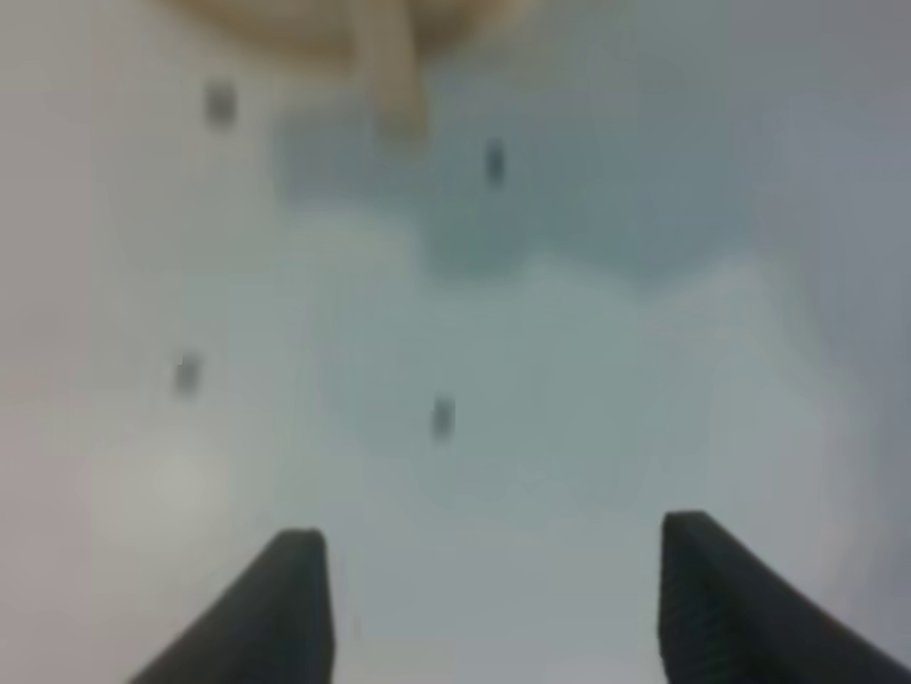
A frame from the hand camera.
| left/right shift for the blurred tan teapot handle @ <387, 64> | Left: 16 millimeters. |
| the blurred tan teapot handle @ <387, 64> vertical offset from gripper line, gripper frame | Up: 54 millimeters. |
